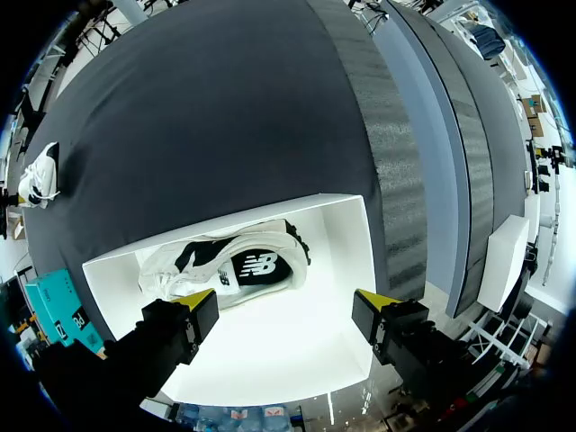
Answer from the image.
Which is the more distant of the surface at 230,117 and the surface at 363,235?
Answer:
surface at 230,117
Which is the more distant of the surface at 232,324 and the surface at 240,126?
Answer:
surface at 232,324
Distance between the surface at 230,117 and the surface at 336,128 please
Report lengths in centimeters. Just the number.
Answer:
17.9
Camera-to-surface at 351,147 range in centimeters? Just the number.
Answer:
29.9
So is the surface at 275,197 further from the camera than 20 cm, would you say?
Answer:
Yes
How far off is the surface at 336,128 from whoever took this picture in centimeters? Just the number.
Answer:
29.2
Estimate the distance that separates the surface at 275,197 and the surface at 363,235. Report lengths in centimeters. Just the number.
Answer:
16.0
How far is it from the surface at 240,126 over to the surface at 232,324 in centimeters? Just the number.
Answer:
35.8
